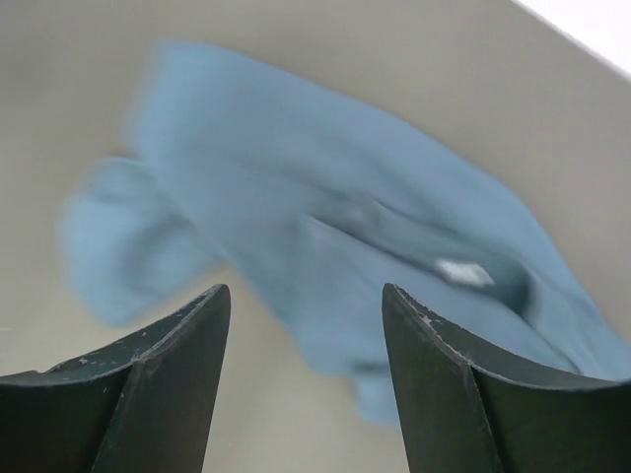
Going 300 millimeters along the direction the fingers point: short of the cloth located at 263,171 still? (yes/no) no
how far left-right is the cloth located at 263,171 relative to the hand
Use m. 0.04 left
